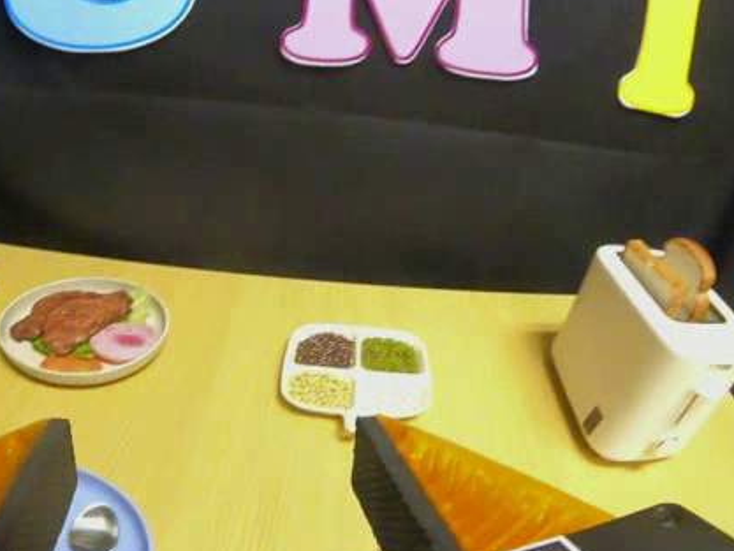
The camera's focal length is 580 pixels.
Distance from camera: which is greater, the table @ (229, 500) or the white divided tray @ (358, 372)? the white divided tray
How far from the table @ (229, 500) is the white divided tray @ (358, 372), in cm? about 21.8 centimetres
In this image, which is closer: point (403, 37) or point (659, 451)? point (659, 451)
Please tell me the depth of the white toaster @ (650, 352) as seen from the camera. Answer in cm. about 47.1 centimetres
I'd like the distance from the camera to point (301, 301). Answer in cm. about 77.9 centimetres
Distance between point (16, 347) and the white toaster @ (650, 352) please
Answer in cm. about 64.8 centimetres
